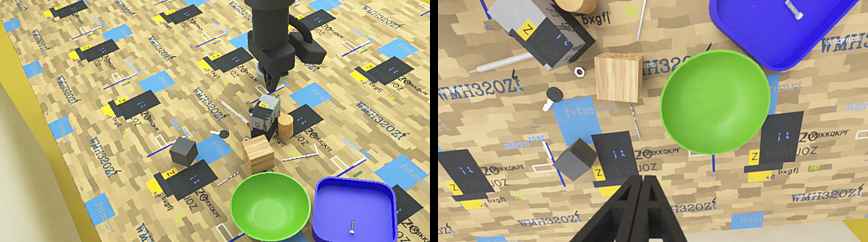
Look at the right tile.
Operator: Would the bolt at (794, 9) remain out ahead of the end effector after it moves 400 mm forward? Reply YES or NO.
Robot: NO
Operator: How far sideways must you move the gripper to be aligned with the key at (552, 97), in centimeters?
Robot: 17.6 cm left
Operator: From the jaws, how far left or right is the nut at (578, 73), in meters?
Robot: 0.129 m left
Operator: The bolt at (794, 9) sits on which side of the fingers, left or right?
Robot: Right
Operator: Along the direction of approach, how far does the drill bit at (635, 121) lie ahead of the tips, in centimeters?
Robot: About 25.8 cm
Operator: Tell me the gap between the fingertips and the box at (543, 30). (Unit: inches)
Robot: About 8.7 in
